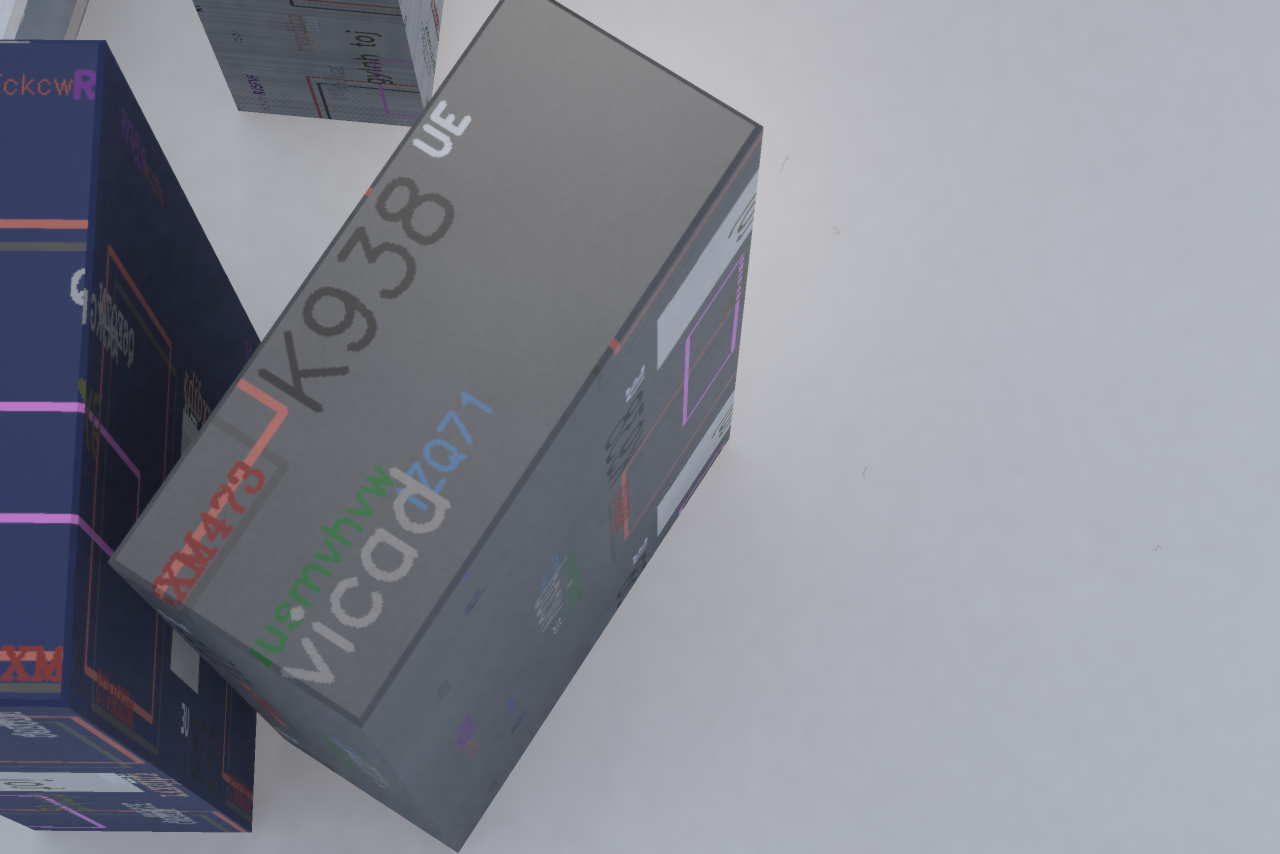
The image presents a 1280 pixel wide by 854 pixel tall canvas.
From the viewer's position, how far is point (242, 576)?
1.155 feet

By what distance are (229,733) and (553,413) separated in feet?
0.52

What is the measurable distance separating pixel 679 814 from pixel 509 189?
0.19 metres

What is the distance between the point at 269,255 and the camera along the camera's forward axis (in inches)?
21.49

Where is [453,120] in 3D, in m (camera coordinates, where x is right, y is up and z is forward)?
(-0.024, 0.039, 0.366)

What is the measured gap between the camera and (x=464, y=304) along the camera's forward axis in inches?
14.17

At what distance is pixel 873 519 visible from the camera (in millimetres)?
533

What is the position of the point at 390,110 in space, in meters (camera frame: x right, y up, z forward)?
(-0.047, 0.060, 0.543)

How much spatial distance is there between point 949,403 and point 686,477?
6.0 centimetres

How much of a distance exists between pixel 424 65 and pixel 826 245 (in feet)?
0.27

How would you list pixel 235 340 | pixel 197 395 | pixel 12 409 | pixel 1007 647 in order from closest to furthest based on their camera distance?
pixel 12 409
pixel 197 395
pixel 235 340
pixel 1007 647

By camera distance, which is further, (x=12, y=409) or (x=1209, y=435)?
(x=1209, y=435)

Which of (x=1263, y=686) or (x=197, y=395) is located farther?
(x=1263, y=686)

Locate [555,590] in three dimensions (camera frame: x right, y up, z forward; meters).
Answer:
(-0.013, -0.025, 0.437)

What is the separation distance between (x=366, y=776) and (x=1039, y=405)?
0.509 ft

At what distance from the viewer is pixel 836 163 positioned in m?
0.55

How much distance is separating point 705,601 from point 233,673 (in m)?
0.14

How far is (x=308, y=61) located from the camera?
0.52m

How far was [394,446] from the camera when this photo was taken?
1.167 feet

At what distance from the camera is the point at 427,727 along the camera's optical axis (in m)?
0.40

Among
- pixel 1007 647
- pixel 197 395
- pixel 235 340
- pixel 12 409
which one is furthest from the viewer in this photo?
pixel 1007 647

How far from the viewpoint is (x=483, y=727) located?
1.480ft
